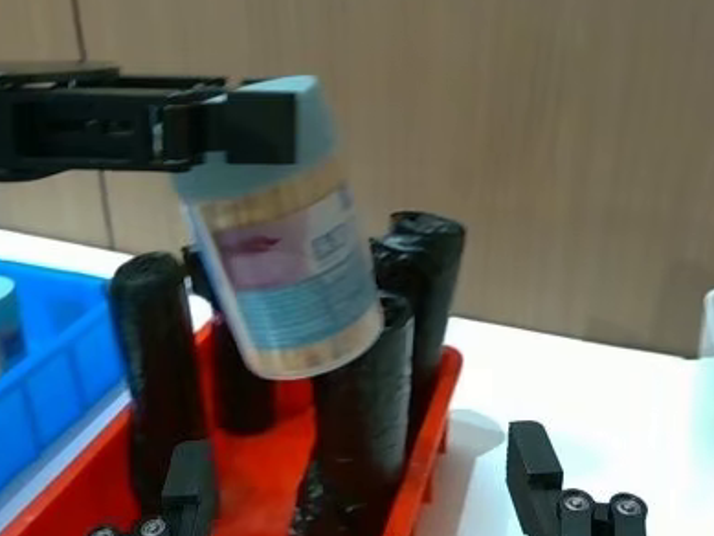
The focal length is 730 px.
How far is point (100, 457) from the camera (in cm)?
38.2
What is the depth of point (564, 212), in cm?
57.6
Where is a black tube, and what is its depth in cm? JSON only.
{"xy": [149, 298], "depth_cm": 35.8}
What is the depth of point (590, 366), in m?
0.57
